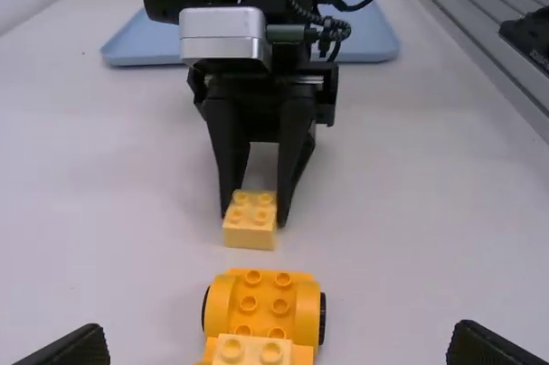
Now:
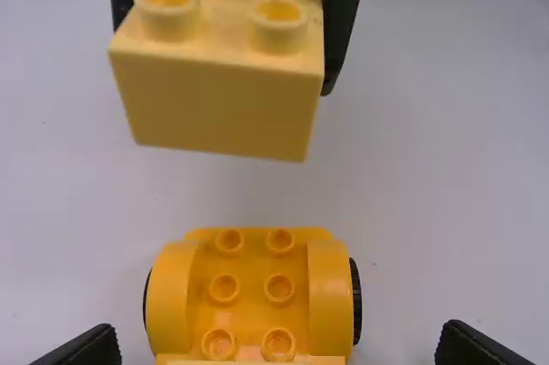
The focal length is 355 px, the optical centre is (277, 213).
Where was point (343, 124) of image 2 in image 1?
[334, 205]
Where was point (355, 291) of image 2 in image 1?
[322, 310]
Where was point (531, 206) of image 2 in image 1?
[452, 271]
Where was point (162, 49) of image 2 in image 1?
moved
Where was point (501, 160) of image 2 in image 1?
[438, 239]
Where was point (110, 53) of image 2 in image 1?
moved
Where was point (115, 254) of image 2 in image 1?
[177, 280]
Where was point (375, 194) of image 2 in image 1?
[349, 256]
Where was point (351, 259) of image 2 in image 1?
[322, 293]
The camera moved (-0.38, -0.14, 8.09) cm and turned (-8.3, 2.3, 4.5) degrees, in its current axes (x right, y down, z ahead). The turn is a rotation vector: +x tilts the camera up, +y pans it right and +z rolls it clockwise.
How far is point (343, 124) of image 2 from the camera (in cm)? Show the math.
Same point in image 1: (334, 205)
Lens distortion: small
Without the rotation = (334, 205) rotated by (8.3, -2.3, -4.5) degrees = (317, 149)
Disparity in x = 317 - 343 = -26 px
Pixels from centre = 317 - 277 = 40 px
Depth = (focal length × move right - pixels from centre × move ahead) / disparity = (355 × (-0.38) - 40 × 8.09) / (-26) = (-134.9 - 323.6) / (-26) = -458.5 / (-26) = 17.6 cm
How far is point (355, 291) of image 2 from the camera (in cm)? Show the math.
Same point in image 1: (322, 310)
Lens distortion: small
Without the rotation = (322, 310) rotated by (8.3, -2.3, -4.5) degrees = (312, 253)
Disparity in x = 312 - 355 = -43 px
Pixels from centre = 312 - 277 = 35 px
Depth = (focal length × move right - pixels from centre × move ahead) / disparity = (355 × (-0.38) - 35 × 8.09) / (-43) = (-134.9 - 283.15) / (-43) = -418.05 / (-43) = 9.7 cm
